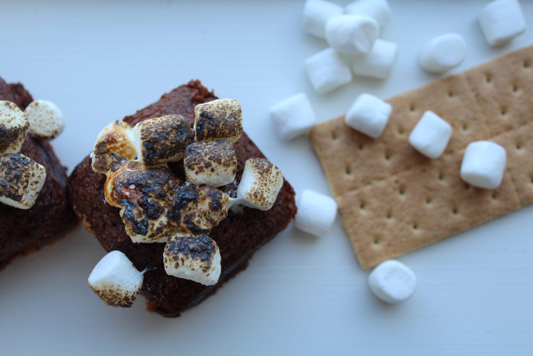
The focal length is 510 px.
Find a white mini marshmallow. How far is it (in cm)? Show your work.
Position in the image: (116, 280)
Opposite edges: (104, 256), (129, 306)
Apparent size = sqrt((129 - 104)**2 + (306 - 256)**2) = 56 px
Physical size ~ 1.8 cm
Depth = focal length * physical size / apparent size = 510 * 1.8 / 56 = 16.4 cm
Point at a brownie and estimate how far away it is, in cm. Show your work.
Position in the image: (225, 234)
Opposite edges: (69, 181), (265, 242)
Apparent size = sqrt((265 - 69)**2 + (242 - 181)**2) = 205 px
Physical size ~ 7.0 cm
Depth = focal length * physical size / apparent size = 510 * 7.0 / 205 = 17.4 cm
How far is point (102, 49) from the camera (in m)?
0.213
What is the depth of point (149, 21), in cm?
21.4
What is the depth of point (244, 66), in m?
0.214
